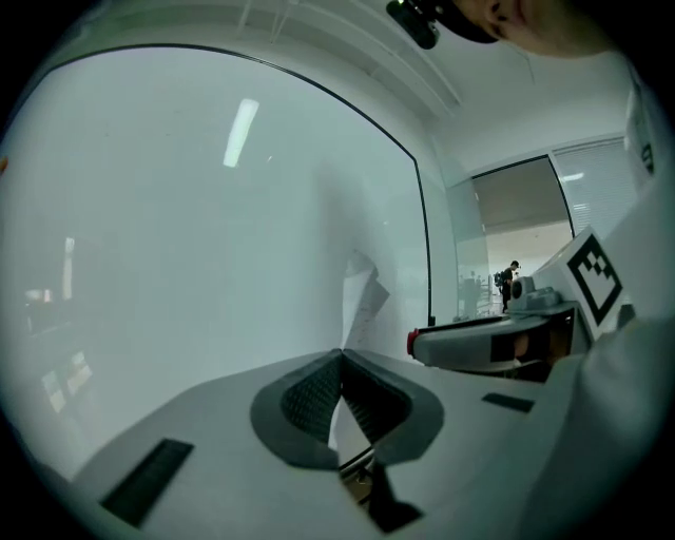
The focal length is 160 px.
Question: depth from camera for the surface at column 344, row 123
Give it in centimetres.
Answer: Maybe 26.9 centimetres.

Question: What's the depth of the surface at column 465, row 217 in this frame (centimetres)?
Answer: It's 90.2 centimetres away.

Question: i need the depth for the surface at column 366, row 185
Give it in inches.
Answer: The camera is 11.6 inches from the surface at column 366, row 185.

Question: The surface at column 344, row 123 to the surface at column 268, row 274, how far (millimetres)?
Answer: Roughly 344 millimetres.

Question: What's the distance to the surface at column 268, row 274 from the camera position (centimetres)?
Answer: Maybe 17.8 centimetres.

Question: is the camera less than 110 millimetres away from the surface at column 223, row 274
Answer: No

